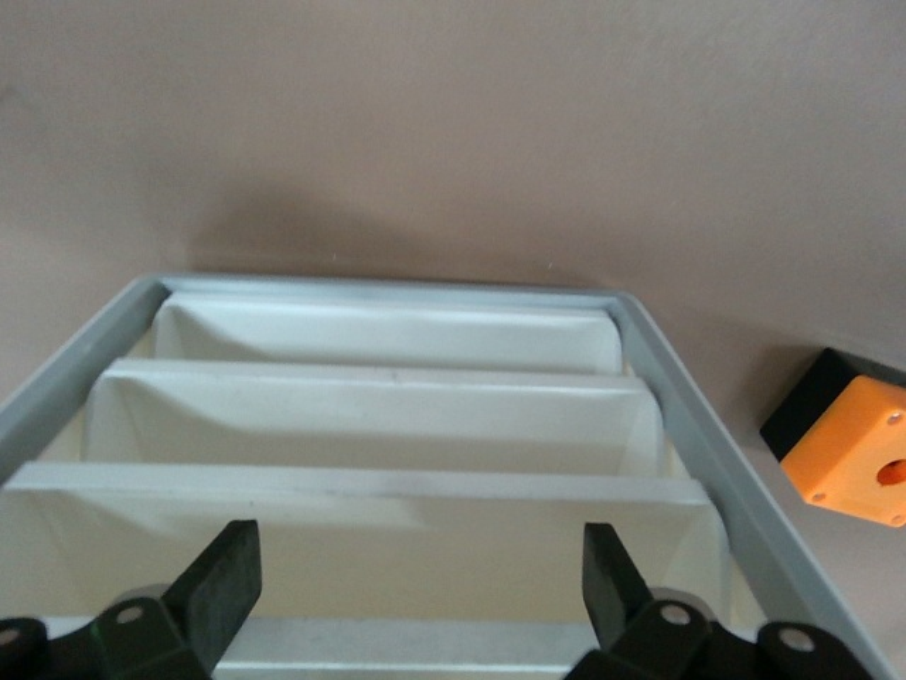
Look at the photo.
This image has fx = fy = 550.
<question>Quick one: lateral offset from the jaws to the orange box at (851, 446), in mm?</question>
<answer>233 mm right.</answer>
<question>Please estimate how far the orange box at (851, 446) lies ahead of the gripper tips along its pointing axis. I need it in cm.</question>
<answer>About 14.4 cm.</answer>
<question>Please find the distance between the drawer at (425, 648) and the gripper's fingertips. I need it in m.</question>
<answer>About 0.025 m.</answer>
